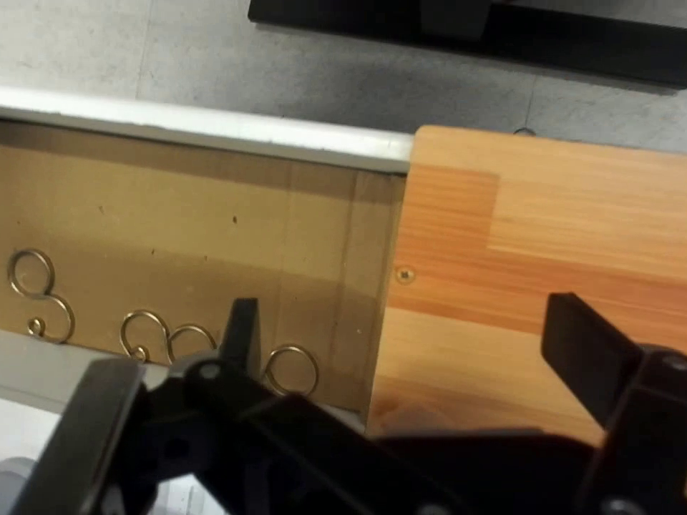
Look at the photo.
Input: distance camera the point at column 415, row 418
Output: 22.7 cm
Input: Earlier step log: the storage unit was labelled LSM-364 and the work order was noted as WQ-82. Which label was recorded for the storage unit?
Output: The storage unit was labelled LSM-364.
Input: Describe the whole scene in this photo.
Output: A dark gripper reaches in from the bottom of the view, above a shallow tan compartment on the left and a light wooden board on the right. Several curled, brass-coloured metal pieces lie in the compartment. Behind them is a grey floor with a black object at the top edge.
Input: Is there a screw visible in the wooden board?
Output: Yes, near its left edge.
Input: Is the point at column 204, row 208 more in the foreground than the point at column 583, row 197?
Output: No
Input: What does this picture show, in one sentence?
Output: It shows a dark gripper over a wooden panel and a tan-bottomed compartment holding curled metal pieces.
